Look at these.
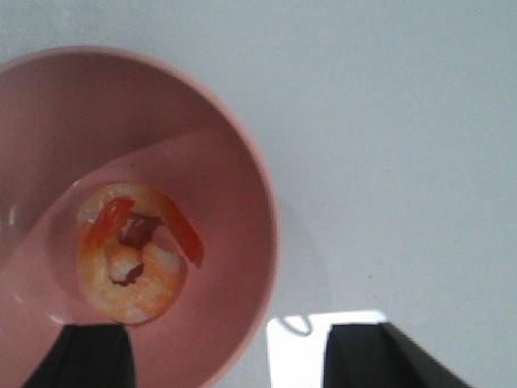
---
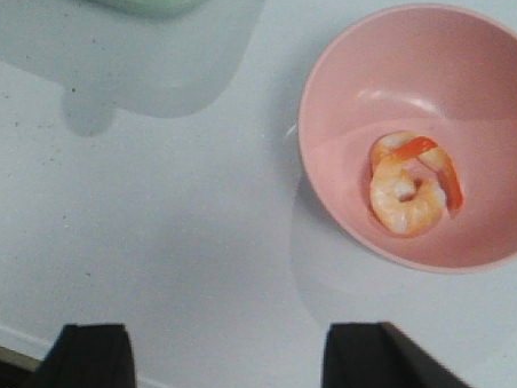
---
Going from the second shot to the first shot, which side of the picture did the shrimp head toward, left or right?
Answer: left
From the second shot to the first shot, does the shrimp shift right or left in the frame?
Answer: left
